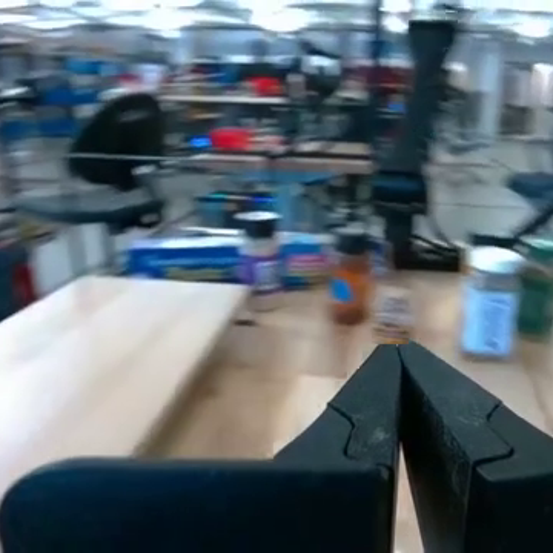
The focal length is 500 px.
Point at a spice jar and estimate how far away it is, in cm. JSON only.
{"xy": [352, 263], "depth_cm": 55.0}
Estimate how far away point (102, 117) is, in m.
1.442
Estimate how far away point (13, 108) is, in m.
3.435
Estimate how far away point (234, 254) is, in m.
0.652
